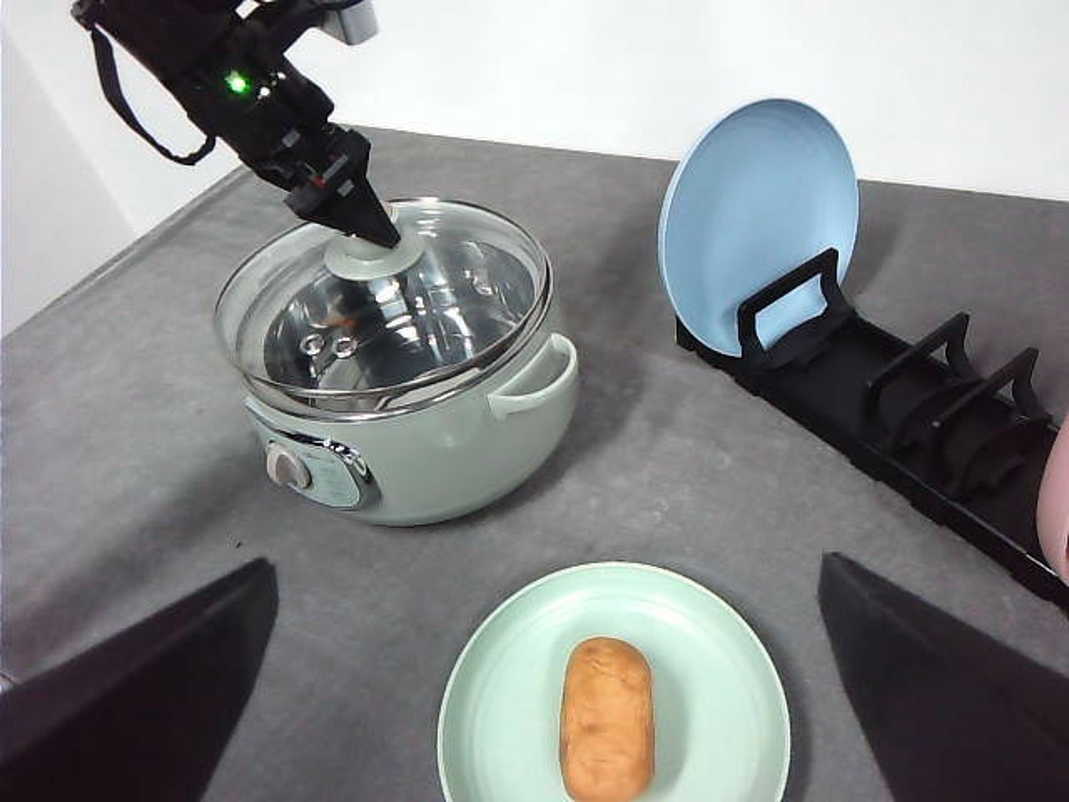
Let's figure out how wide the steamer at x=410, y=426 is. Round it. About 22 centimetres
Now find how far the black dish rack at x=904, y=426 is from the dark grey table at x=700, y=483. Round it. About 15 centimetres
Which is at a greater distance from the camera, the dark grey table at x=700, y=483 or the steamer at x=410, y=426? The dark grey table
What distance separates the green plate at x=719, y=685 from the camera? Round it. About 45 centimetres
